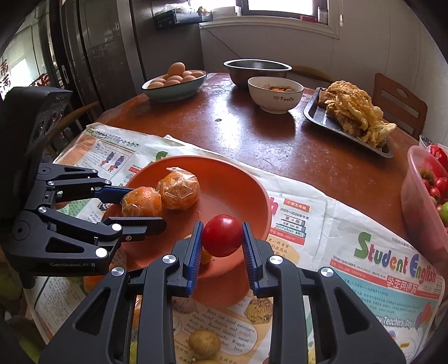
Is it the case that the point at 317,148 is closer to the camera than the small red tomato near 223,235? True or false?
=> False
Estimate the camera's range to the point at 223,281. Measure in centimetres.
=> That's 10.8 cm.
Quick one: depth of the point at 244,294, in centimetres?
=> Roughly 10.2 cm.
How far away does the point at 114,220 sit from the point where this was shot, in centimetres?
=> Looks like 10.9 cm.
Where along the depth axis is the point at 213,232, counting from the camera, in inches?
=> 4.2 in, roughly.
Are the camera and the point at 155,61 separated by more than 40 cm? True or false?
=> True
